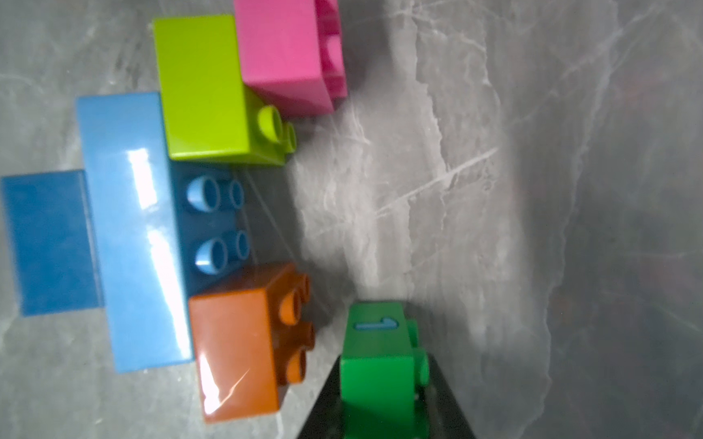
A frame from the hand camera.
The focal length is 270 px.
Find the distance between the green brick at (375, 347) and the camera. 7.4 centimeters.
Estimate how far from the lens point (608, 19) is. 9.4 centimeters.
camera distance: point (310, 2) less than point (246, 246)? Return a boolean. True
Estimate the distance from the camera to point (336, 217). 10.1 centimeters.
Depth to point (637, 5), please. 9.4 centimeters.
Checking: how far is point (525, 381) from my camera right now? 10.5 centimeters.
